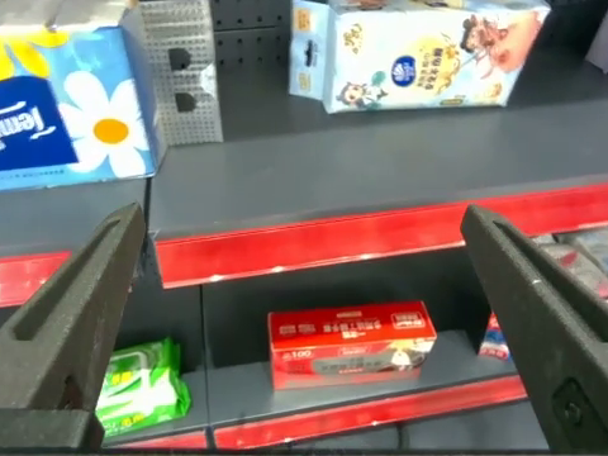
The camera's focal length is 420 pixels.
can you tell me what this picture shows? an open gripper faces dark grey store shelves with red edge strips, holding a blue pack with white flowers, a pale pack with cartoon pictures, a red box and a green packet.
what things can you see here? shelves, tissue packs, a red box, a green packet, gripper fingers
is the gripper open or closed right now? wide open
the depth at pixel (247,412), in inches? 25.0
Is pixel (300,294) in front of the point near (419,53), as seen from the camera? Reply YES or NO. NO
